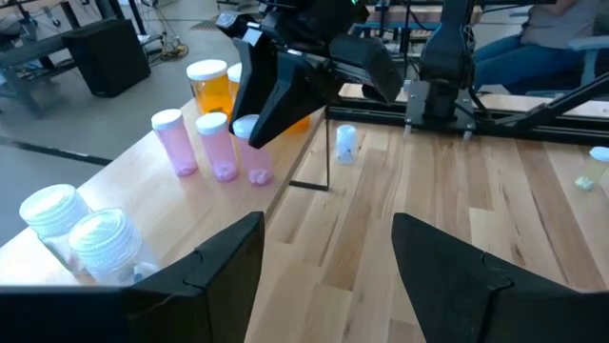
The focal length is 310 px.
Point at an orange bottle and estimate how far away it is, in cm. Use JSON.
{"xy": [211, 90], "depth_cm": 34.9}
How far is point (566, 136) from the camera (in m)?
0.53
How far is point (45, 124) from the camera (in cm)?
265.8
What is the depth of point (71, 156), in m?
2.23
